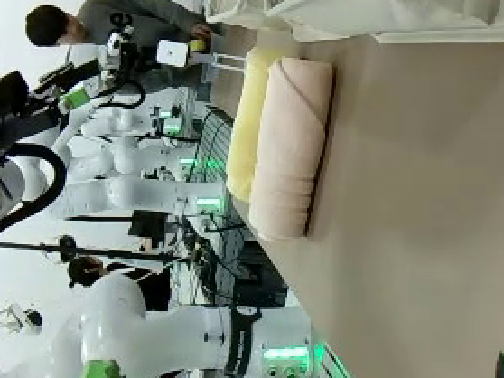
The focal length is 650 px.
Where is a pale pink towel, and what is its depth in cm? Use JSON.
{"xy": [291, 138], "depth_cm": 73.4}
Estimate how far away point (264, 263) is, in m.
2.327
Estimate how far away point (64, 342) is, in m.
1.035
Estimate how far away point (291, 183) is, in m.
0.751
